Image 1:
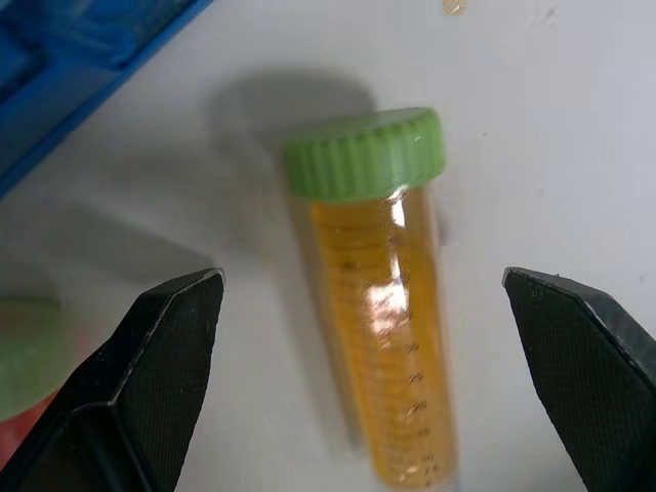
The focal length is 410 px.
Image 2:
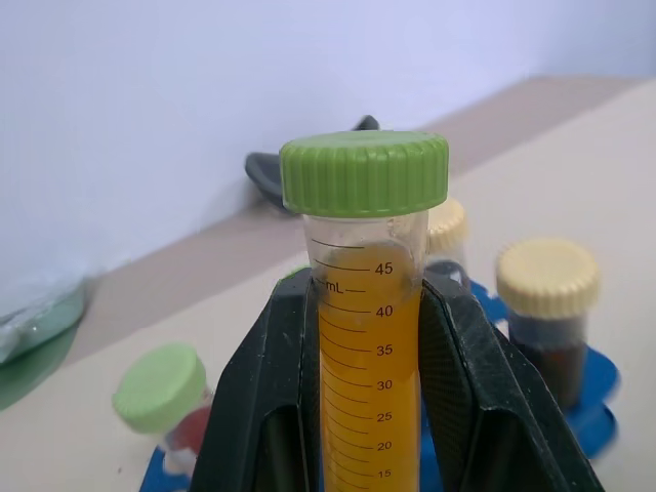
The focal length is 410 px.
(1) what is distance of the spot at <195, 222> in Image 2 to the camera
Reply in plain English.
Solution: Looking through the camera, the spot at <195, 222> in Image 2 is about 0.579 m away.
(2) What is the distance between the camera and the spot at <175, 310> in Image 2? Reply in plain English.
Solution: The distance between the camera and the spot at <175, 310> in Image 2 comes out to 0.425 m.
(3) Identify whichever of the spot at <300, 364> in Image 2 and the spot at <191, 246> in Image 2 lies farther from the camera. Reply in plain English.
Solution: In terms of distance to the camera, between the spot at <300, 364> in Image 2 and the spot at <191, 246> in Image 2 the larger belongs to the spot at <191, 246> in Image 2.
